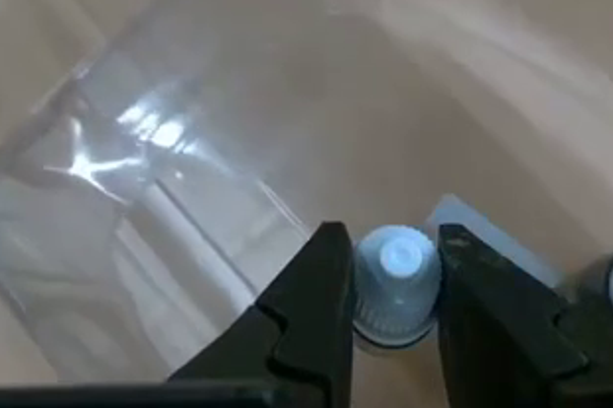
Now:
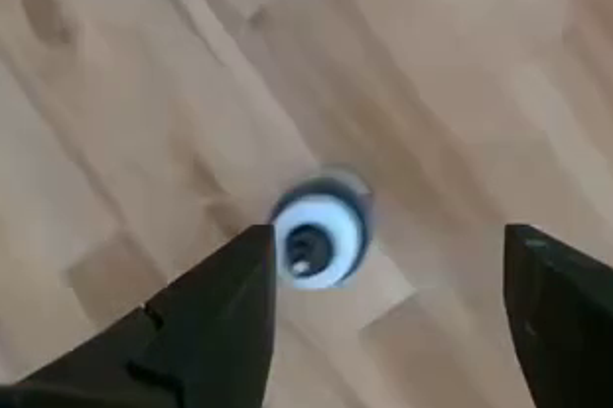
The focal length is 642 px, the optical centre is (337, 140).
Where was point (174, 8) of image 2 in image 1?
out of view
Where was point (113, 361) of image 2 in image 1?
on the gripper
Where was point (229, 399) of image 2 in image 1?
on the gripper
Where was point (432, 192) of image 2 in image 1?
out of view
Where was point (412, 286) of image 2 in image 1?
out of view
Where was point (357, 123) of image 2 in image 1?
out of view
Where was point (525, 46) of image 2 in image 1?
out of view
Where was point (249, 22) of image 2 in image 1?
out of view
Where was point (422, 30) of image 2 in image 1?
out of view
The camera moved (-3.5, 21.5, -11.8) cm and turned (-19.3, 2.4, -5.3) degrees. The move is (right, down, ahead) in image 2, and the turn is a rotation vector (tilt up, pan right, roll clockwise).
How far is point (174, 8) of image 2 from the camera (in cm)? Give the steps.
Same point in image 1: out of view, so can't triangulate
Depth ≈ 29.1 cm
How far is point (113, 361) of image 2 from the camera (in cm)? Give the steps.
Same point in image 1: it moves with the camera, so can't triangulate
Depth ≈ 6.2 cm
